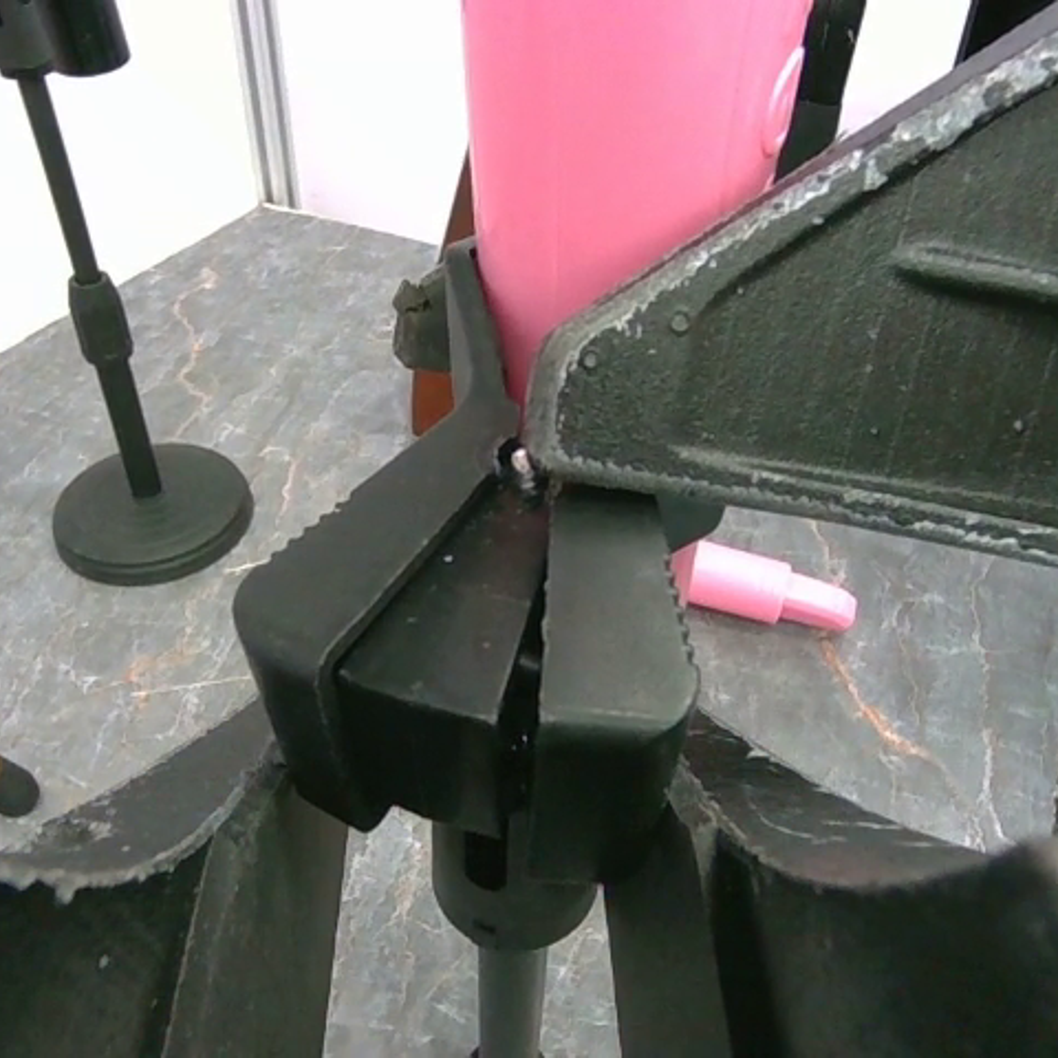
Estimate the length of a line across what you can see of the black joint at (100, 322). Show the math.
Physical size ~ 3.9 cm
Edge pixels: (89, 281), (111, 362)
Size in pixels = sqrt((111 - 89)**2 + (362 - 281)**2) = 84 px
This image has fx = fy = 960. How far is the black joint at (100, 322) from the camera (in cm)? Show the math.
Depth = focal length * physical size / size in pixels = 960 * 3.9 / 84 = 44.6 cm
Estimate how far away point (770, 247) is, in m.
0.079
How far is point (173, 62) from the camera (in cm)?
76.0
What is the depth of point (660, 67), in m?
0.085
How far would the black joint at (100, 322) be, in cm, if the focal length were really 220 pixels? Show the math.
Depth = focal length * physical size / size in pixels = 220 * 3.9 / 84 = 10.2 cm
